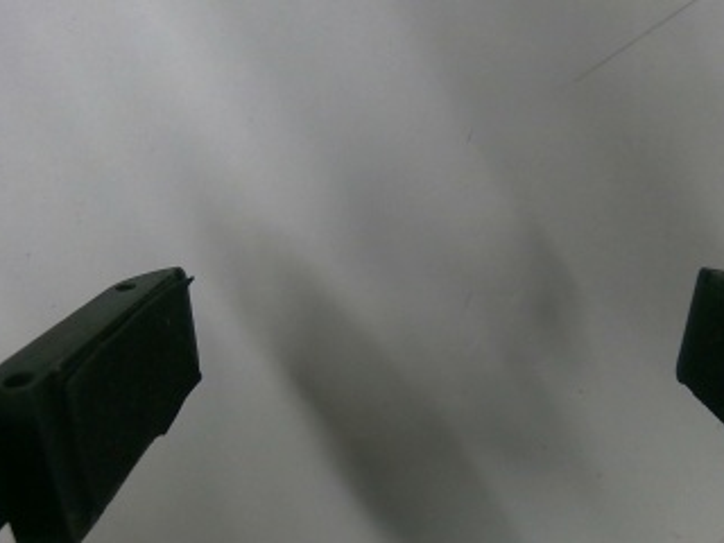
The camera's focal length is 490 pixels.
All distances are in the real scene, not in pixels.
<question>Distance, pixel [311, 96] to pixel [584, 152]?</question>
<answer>6.8cm</answer>
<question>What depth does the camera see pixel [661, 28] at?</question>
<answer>11.1cm</answer>
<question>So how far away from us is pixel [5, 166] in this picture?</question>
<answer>12.6cm</answer>
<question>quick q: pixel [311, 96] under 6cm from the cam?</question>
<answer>no</answer>
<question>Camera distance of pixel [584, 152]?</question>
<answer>11.6cm</answer>
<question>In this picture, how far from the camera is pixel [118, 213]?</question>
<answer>12.6cm</answer>
